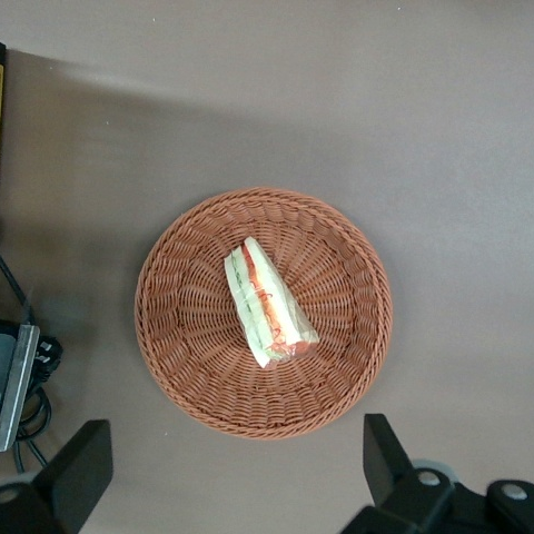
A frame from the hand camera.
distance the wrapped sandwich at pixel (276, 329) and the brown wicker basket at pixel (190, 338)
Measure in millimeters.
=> 161 millimeters.
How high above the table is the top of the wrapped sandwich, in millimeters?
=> 129 millimeters.
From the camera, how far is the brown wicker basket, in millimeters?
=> 540 millimeters.
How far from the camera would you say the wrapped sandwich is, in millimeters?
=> 429 millimeters.
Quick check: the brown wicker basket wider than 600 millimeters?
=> No.
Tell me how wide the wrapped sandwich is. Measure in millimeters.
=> 60 millimeters.
